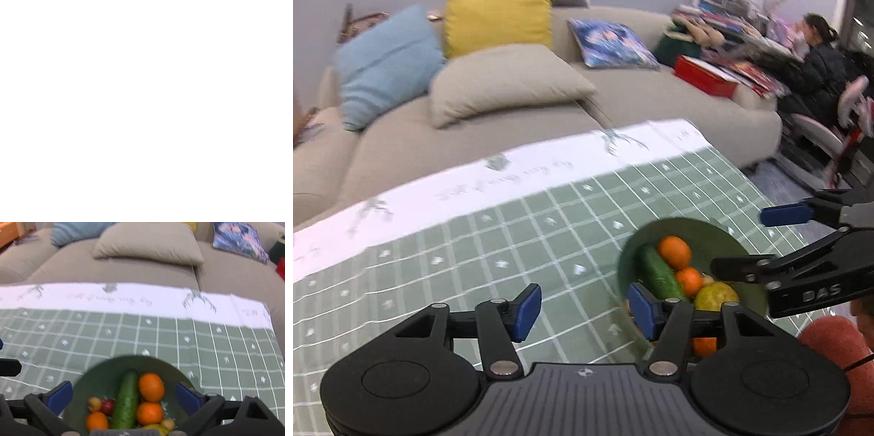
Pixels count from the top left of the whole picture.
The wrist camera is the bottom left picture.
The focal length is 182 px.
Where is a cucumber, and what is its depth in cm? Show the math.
Position in the image: (126, 402)
Opposite edges: (115, 399), (138, 402)
Size in the image = sqrt((138 - 115)^2 + (402 - 399)^2) = 23 px
Physical size: about 3.5 cm
Distance = focal length * physical size / size in the image = 182 * 3.5 / 23 = 27.7 cm
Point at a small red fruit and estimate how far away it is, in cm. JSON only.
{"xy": [107, 407], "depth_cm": 28.3}
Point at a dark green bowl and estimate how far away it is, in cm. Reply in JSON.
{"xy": [100, 378], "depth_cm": 28.7}
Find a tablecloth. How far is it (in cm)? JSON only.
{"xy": [103, 332], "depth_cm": 43.2}
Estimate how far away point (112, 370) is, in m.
0.293
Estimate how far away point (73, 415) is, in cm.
24.4
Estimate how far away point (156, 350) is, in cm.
38.9
